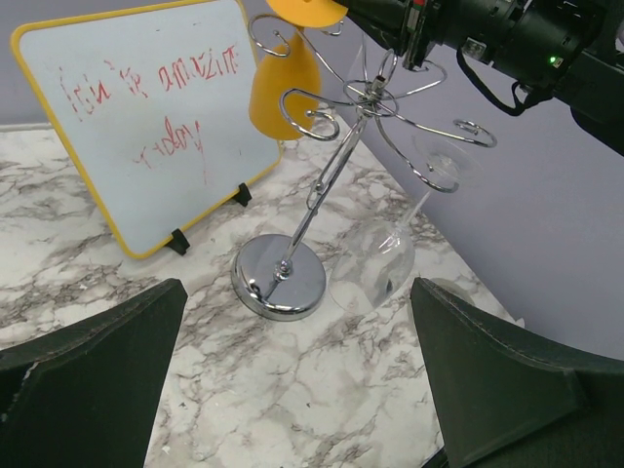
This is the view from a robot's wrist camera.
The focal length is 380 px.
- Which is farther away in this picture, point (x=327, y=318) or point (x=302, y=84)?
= point (x=327, y=318)
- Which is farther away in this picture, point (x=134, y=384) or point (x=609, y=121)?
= point (x=609, y=121)
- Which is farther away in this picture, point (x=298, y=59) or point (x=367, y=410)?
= point (x=367, y=410)
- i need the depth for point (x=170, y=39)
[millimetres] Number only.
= 503
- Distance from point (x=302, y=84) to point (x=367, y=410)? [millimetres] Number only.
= 417
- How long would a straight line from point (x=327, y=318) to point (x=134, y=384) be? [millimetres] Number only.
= 483
